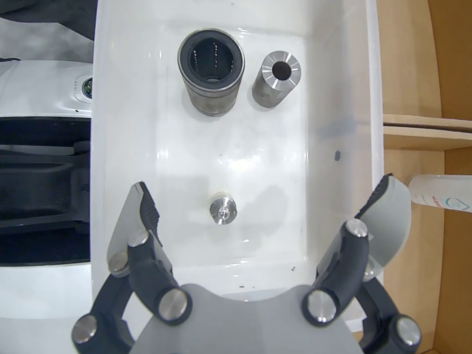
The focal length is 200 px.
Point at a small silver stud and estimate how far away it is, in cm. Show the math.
Position in the image: (222, 211)
Endpoints: (215, 194), (230, 223)
Apparent span = √((230 − 215)² + (223 − 194)²) = 33 px
True span ≈ 2.9 cm
Distance = focal length × true span ÷ apparent span = 200 × 2.9 ÷ 33 = 17.6 cm
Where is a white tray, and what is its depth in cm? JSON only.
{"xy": [164, 145], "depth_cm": 20.9}
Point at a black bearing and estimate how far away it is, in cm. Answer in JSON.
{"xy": [211, 72], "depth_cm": 18.7}
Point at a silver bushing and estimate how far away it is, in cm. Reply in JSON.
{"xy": [277, 79], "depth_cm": 19.0}
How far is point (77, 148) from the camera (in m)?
0.49
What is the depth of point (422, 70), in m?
0.27
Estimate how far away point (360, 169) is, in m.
0.16
